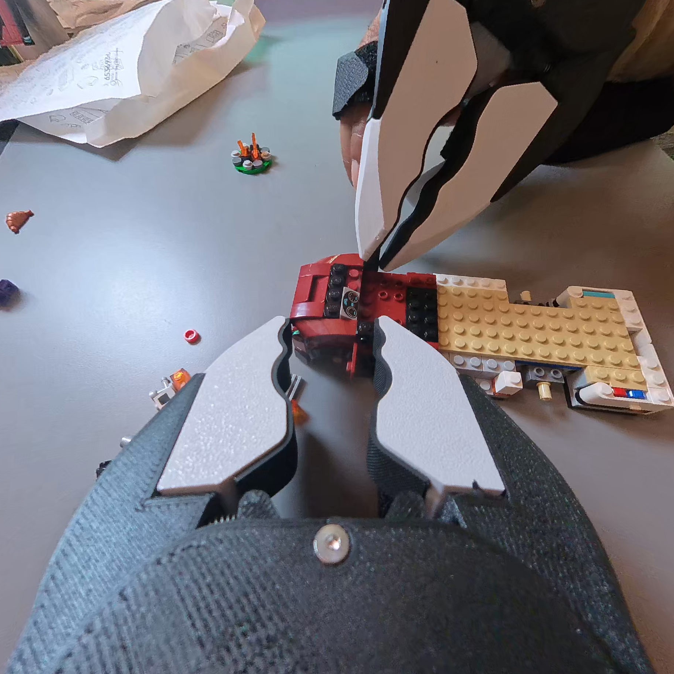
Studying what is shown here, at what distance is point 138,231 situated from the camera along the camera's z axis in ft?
0.708

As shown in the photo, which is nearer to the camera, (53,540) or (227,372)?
(227,372)

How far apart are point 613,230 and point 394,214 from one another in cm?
19.0

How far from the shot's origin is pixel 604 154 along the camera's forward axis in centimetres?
25.5

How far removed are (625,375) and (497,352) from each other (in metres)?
0.057

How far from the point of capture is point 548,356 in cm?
14.6

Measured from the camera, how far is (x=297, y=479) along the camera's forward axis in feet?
0.457

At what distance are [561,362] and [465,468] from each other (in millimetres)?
114

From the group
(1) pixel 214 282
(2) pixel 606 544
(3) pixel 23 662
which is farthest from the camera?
(1) pixel 214 282

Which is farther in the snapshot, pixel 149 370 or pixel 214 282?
pixel 214 282

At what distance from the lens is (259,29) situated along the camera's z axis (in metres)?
0.345

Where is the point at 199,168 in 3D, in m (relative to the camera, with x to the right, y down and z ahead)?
(-0.116, -0.141, 0.250)

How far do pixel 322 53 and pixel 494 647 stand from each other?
482 mm

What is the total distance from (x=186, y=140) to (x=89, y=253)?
0.139 m

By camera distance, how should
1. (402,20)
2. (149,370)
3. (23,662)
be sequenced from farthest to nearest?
1. (149,370)
2. (402,20)
3. (23,662)

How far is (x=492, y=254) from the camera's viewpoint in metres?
0.204

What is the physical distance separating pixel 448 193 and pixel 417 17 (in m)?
0.058

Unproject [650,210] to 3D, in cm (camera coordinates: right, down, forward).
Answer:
(23.0, -9.3, 22.3)

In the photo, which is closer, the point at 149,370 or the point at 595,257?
the point at 149,370

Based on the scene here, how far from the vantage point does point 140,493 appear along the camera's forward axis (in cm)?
6.0

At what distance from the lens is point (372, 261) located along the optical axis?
155 millimetres

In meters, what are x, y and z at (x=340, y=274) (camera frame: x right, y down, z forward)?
(0.001, -0.030, 0.146)

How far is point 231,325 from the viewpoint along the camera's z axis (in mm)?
179
